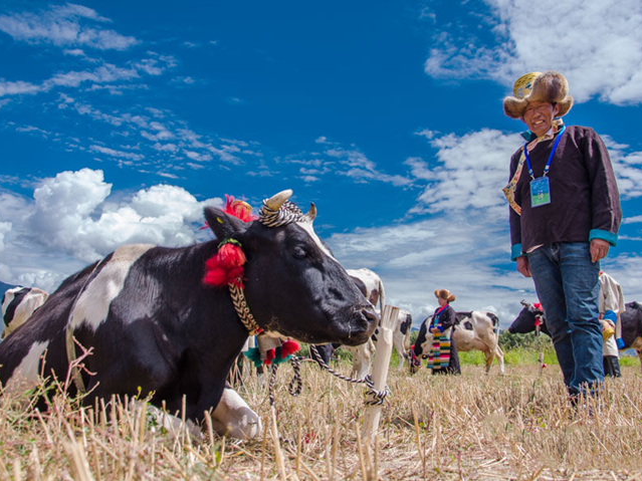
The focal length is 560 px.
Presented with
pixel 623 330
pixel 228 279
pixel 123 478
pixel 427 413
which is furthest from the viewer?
pixel 623 330

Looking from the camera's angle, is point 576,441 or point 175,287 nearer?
point 576,441

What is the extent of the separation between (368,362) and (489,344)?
442 inches

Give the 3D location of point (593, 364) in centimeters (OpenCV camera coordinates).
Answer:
(202, 92, 412)

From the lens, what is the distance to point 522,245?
4.72 m

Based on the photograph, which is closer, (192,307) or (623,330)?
(192,307)

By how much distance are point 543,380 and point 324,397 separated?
3.06 metres

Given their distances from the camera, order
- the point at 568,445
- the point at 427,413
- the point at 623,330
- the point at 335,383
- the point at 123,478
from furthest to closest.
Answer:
the point at 623,330, the point at 335,383, the point at 427,413, the point at 568,445, the point at 123,478

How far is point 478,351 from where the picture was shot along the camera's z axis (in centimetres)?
2342

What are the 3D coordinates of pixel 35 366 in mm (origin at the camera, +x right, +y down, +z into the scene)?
(-1772, 781, 3531)

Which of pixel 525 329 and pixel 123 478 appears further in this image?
pixel 525 329

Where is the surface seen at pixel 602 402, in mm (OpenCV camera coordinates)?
(1933, 1112, 3817)

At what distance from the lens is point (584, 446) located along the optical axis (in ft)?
9.05

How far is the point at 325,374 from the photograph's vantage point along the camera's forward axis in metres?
6.42

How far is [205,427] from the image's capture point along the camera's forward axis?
131 inches

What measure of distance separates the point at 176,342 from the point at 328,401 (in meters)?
1.37

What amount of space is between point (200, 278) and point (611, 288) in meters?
7.29

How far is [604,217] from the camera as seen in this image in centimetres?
414

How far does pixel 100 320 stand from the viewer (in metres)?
3.22

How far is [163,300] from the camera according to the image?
340 cm

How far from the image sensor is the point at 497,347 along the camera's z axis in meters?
19.3

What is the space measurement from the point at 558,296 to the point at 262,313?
2498mm

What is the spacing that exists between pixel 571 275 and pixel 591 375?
0.74 m
